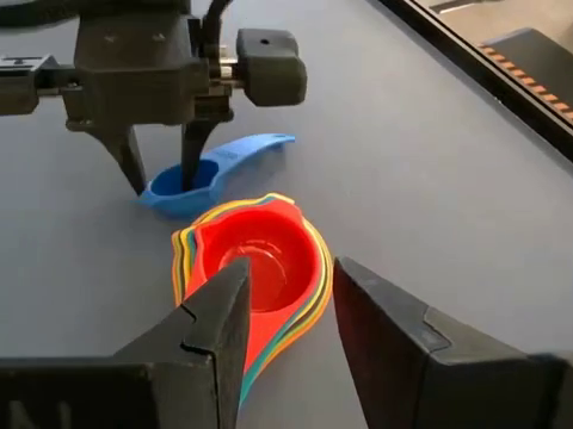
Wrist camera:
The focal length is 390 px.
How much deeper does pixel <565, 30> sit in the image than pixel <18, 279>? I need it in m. roughly 2.090 m
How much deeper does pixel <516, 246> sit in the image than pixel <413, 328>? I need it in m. roughly 0.242 m
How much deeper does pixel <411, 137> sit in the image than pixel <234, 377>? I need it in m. roughly 0.277 m
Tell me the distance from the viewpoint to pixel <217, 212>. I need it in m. roughly 0.211 m
